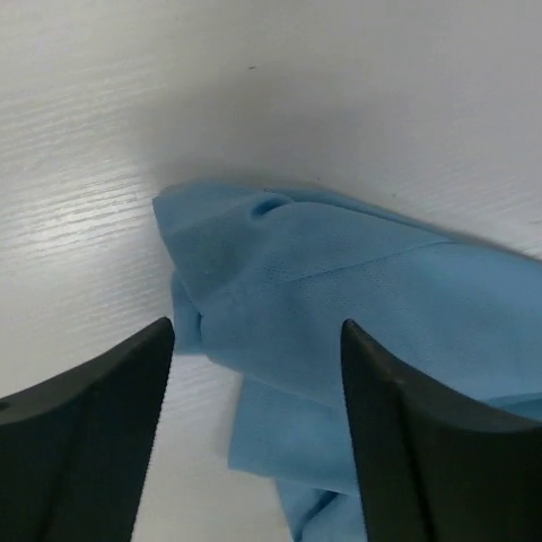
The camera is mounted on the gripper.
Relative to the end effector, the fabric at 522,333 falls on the right.
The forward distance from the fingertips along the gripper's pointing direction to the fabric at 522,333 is 3.6 centimeters.
